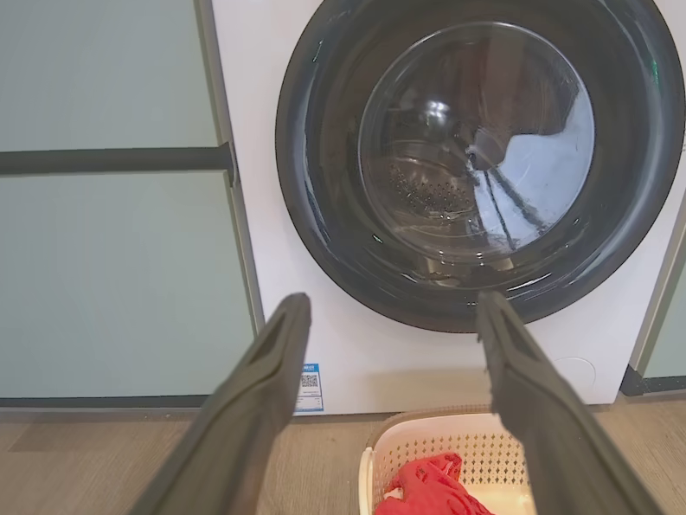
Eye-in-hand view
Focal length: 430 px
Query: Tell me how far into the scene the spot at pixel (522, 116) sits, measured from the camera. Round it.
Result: Close to 0.51 m.
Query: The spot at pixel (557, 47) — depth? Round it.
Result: Somewhere near 0.45 m.
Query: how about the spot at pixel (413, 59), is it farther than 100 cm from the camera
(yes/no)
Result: No.
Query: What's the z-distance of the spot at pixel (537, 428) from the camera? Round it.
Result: 0.07 m, roughly.
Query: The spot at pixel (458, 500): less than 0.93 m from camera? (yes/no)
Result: Yes.
